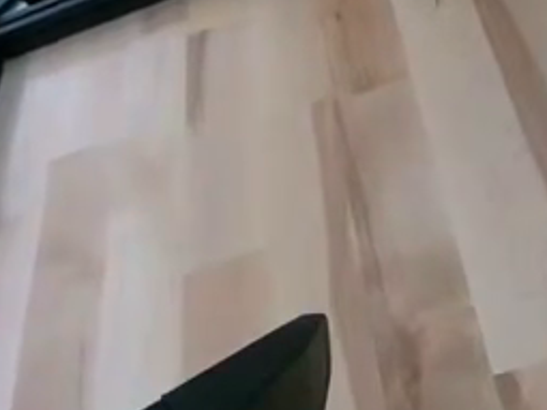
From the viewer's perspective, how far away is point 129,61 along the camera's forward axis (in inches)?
18.72

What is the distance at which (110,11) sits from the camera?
0.509m

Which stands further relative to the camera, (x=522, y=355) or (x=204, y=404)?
(x=522, y=355)

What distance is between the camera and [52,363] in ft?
1.176

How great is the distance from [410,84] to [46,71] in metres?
0.264

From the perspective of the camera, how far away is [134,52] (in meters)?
0.480

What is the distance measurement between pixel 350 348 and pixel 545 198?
0.106 meters

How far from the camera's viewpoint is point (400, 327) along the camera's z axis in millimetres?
284

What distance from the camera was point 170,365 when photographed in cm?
32.7

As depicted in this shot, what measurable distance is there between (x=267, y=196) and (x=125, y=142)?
11.1 cm

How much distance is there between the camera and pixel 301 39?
416mm

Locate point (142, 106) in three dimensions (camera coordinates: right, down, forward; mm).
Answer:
(-74, -58, 444)

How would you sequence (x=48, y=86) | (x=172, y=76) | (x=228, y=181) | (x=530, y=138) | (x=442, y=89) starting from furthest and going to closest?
(x=48, y=86) → (x=172, y=76) → (x=228, y=181) → (x=442, y=89) → (x=530, y=138)

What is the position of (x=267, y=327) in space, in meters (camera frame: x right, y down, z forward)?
(-0.002, 0.054, 0.314)

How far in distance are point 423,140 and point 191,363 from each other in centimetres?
14.8

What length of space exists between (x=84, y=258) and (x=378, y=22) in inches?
7.99

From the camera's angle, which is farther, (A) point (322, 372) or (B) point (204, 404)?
(A) point (322, 372)

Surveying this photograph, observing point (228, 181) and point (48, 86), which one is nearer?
point (228, 181)

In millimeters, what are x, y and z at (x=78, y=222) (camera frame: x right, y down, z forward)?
(-101, 9, 408)

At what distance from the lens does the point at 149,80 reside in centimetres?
45.5

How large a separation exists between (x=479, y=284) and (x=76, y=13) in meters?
0.355

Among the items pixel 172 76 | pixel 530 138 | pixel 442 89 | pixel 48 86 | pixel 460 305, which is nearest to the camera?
pixel 460 305

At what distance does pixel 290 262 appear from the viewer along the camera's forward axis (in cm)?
32.9
